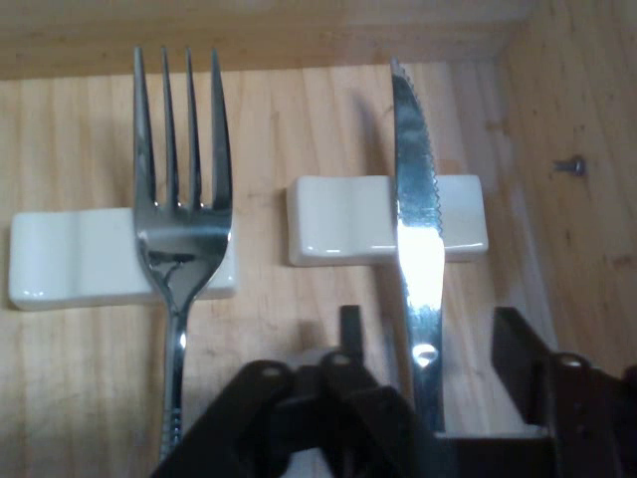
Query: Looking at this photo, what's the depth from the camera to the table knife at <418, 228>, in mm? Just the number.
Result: 222
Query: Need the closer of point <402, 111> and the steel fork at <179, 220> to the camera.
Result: steel fork at <179, 220>
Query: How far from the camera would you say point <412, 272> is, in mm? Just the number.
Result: 221
